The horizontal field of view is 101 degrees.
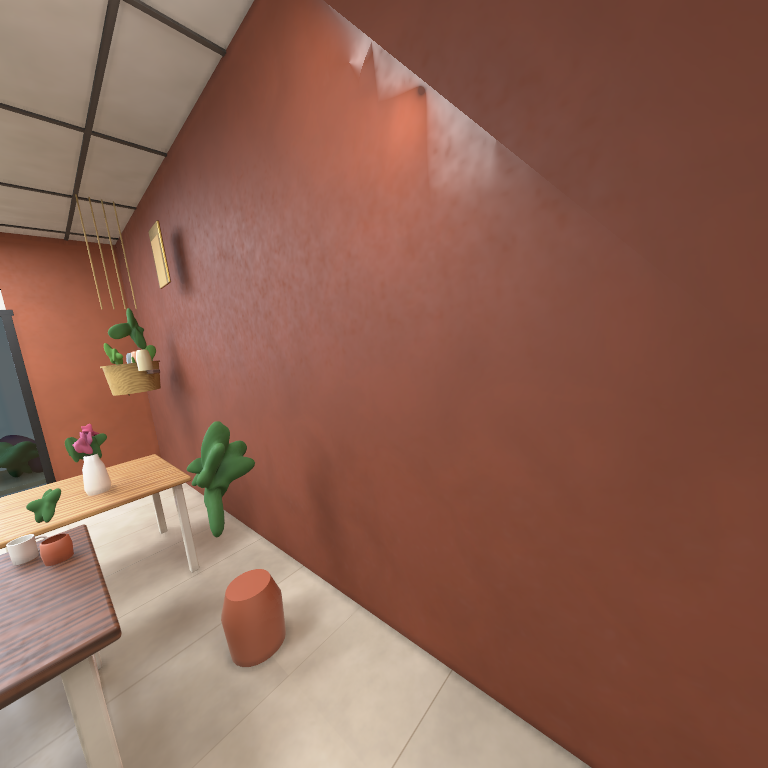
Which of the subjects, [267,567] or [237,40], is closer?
[237,40]

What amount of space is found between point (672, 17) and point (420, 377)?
1.067 m

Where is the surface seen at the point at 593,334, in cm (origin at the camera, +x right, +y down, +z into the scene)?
(56.9, -13.4, 85.8)

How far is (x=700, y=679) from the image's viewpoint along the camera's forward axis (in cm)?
83.5

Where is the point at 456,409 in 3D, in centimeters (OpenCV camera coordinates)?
(27.2, 9.6, 118.6)

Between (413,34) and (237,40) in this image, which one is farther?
(237,40)

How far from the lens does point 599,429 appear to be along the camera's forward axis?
0.888 metres

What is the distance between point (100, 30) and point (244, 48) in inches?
27.72

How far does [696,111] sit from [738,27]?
0.131 m

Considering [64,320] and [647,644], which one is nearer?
[647,644]

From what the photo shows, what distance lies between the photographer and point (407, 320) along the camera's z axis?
1.265 metres

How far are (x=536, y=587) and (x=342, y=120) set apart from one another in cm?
194.0

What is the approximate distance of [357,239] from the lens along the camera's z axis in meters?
1.366

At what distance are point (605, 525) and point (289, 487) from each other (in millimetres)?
1838

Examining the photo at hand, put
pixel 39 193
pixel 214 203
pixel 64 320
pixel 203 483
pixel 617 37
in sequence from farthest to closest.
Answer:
1. pixel 64 320
2. pixel 39 193
3. pixel 214 203
4. pixel 203 483
5. pixel 617 37

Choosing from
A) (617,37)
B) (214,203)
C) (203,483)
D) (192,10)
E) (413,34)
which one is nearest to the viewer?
(617,37)

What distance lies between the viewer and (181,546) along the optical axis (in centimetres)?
266.1

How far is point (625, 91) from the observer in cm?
73.4

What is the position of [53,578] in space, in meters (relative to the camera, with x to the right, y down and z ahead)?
(-1.304, 0.767, 1.246)

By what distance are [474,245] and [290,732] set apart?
199.5 cm

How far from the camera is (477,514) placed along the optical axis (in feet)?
3.957

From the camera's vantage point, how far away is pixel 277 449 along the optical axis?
220.5 centimetres

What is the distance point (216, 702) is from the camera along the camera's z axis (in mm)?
1421
